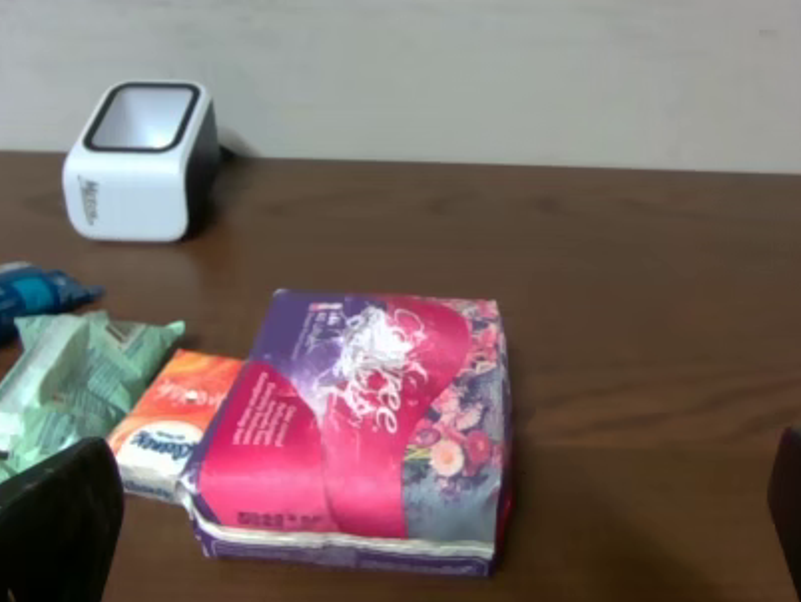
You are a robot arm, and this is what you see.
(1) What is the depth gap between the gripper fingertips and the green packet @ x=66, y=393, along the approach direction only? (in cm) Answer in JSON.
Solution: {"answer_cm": 16.4}
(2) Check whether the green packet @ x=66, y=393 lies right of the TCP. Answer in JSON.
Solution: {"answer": false}
